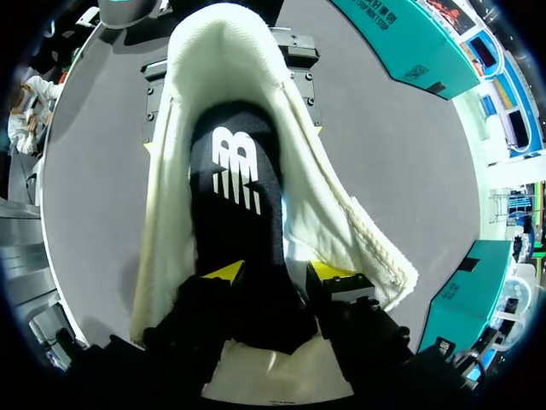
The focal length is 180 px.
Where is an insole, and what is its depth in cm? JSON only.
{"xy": [235, 178], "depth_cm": 11.7}
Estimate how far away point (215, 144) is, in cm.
11.3
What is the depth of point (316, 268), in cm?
9.5
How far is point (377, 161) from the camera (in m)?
0.185
